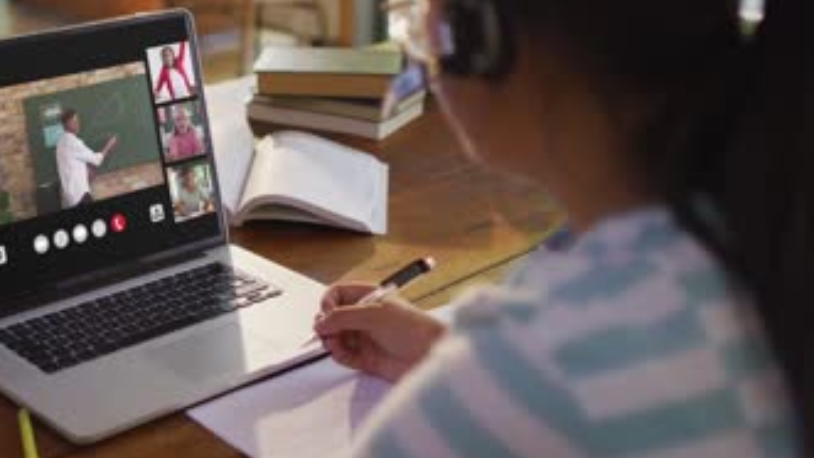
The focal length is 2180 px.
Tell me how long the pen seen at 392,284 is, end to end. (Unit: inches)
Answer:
5.5 in
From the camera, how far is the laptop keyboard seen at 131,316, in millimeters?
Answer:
1911 mm
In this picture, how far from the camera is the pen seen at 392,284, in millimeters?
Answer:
1940 mm
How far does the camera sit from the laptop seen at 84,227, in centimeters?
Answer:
196.7 cm
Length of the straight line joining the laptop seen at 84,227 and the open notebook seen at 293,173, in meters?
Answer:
0.310 m
